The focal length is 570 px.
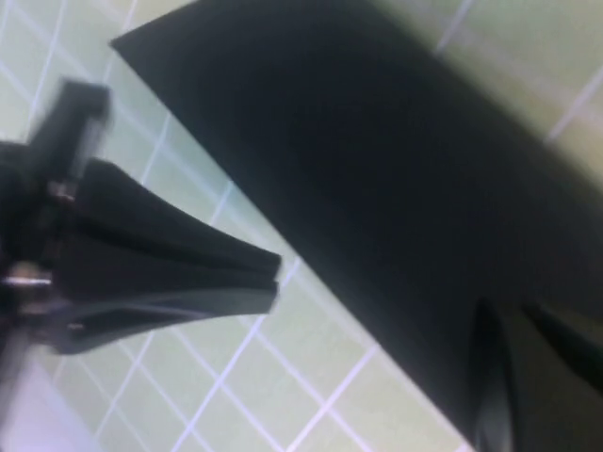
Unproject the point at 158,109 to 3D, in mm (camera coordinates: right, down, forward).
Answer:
(-70, -64, 284)

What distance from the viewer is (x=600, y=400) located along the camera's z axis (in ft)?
0.209

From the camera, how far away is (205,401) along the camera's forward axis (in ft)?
0.971

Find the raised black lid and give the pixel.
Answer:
(377, 188)

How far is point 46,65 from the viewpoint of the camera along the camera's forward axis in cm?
32.9

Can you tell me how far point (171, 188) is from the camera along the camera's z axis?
286mm

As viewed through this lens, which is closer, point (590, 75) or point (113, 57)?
point (590, 75)

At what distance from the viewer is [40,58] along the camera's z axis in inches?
13.04

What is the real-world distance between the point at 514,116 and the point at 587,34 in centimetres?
3.1

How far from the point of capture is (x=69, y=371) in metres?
0.369

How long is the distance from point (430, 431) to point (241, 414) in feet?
0.325

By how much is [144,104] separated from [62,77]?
0.066m

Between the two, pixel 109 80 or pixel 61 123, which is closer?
pixel 61 123

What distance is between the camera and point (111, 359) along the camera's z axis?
1.110 feet

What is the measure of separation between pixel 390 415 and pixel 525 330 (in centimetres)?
14.8

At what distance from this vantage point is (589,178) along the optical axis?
0.175m

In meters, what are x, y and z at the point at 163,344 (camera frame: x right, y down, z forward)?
(-0.073, 0.057, 0.308)

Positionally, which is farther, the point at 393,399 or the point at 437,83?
the point at 393,399
